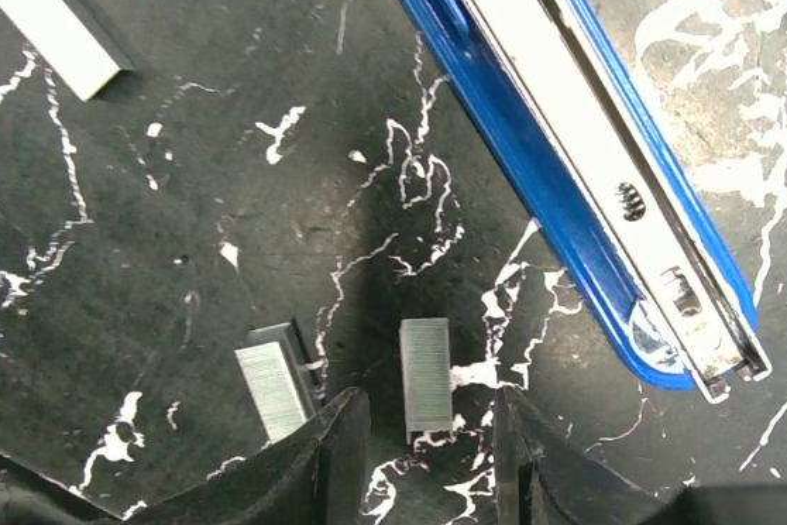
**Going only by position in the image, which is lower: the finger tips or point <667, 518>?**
point <667, 518>

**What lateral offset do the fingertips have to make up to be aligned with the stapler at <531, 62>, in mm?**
right by 22 millimeters

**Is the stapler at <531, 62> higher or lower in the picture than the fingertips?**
higher

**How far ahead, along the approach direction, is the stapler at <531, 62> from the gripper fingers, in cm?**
3.3 centimeters

